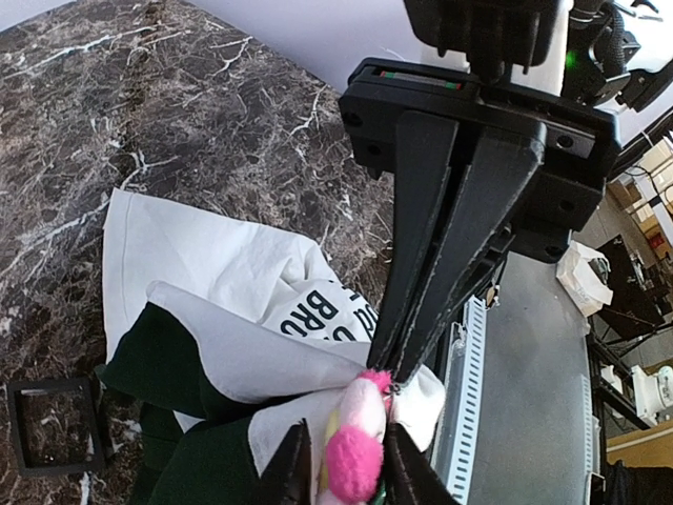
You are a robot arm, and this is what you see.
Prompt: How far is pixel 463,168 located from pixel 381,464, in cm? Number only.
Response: 8.7

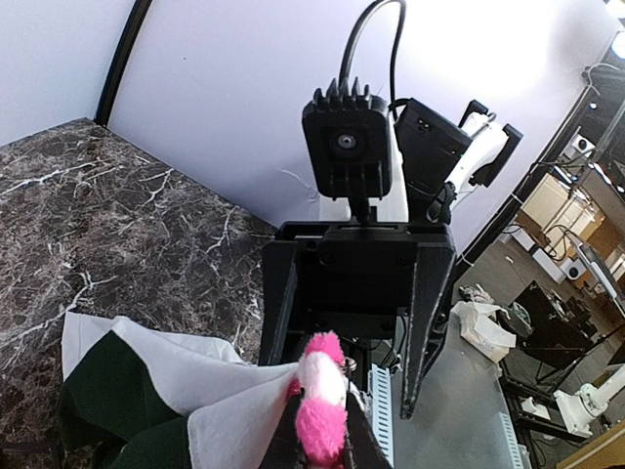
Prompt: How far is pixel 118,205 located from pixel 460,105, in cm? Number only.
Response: 70.4

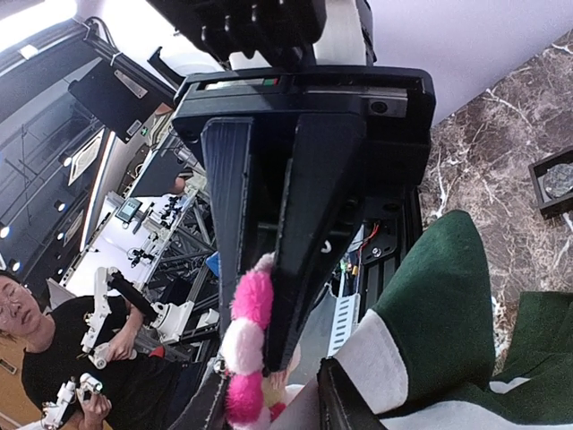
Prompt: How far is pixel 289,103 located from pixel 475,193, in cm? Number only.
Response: 36.8

